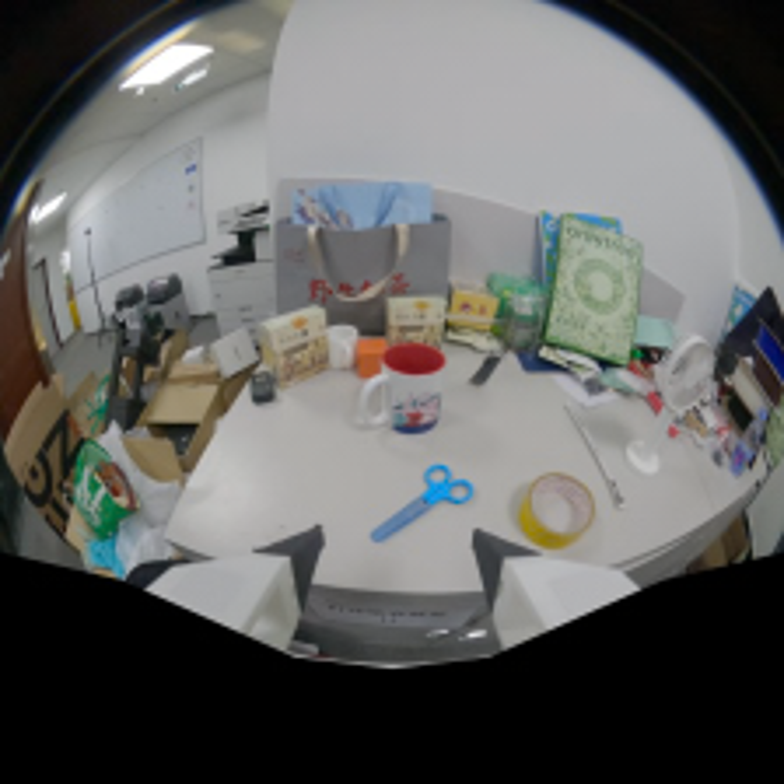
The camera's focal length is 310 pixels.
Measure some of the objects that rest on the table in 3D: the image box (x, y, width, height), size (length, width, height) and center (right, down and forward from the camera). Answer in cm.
1. yellow tape roll: [518, 472, 77, 78], [10.0, 8.1, 3.3], [17.9, 12.6, 28.0] cm

